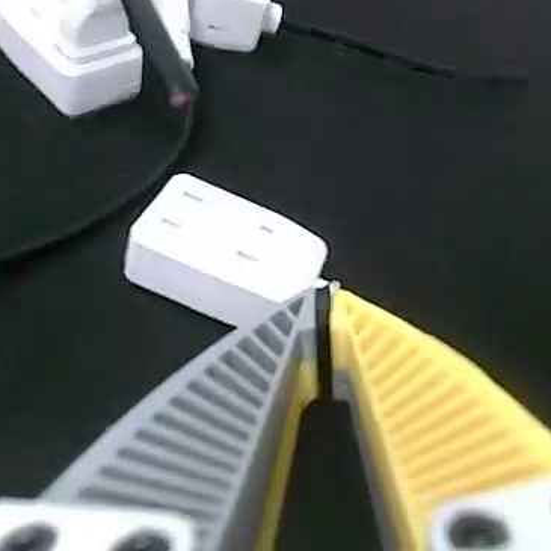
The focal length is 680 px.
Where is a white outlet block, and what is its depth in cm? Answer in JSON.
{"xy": [224, 252], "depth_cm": 18.3}
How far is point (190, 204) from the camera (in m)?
0.190
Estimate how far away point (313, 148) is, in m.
0.256
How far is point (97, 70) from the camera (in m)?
0.219
